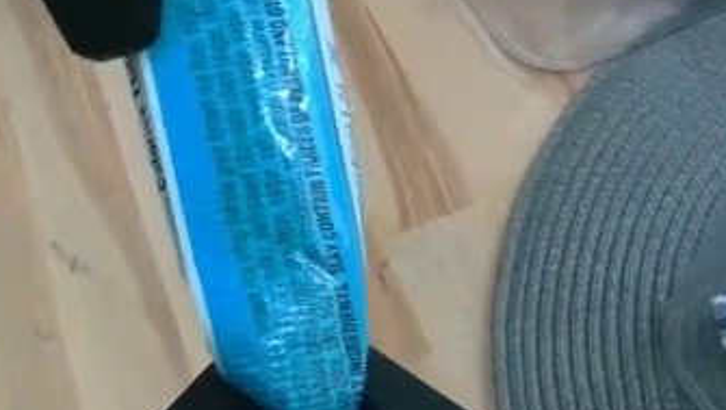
Seen from the camera, the bar at (258, 174) lies at a depth of 0.082 meters.
The spot at (395, 61) sits 0.326 meters from the camera.
Relative to the spot at (263, 113), the spot at (154, 267) is further back by 0.204 meters.
The camera's distance to the spot at (707, 109) comes out to 0.303 meters.
From where the picture was taken, the spot at (618, 103) is about 0.307 meters away.
From the spot at (711, 332) to the bar at (258, 174) it is 0.226 meters.
The photo places the spot at (605, 53) at a depth of 0.319 meters.
The spot at (395, 61) lies at a distance from the spot at (707, 109) of about 0.124 meters.
